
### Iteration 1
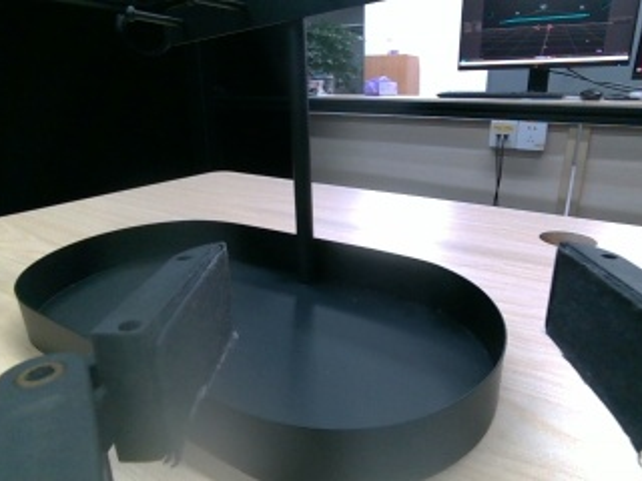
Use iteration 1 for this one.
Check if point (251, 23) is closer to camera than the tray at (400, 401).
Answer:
No
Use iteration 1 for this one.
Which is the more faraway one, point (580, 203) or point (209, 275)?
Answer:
Point (580, 203)

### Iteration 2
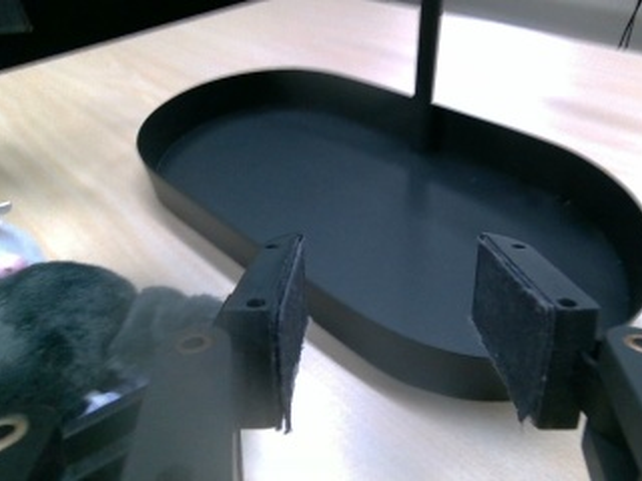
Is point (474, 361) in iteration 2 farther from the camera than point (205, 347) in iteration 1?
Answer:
Yes
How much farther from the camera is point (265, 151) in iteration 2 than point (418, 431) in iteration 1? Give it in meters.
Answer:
0.155 m
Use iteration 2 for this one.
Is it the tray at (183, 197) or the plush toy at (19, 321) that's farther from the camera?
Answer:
The tray
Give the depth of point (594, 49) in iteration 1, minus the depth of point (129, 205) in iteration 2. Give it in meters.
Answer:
1.125 m
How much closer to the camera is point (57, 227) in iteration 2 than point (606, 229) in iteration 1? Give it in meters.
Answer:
0.156 m
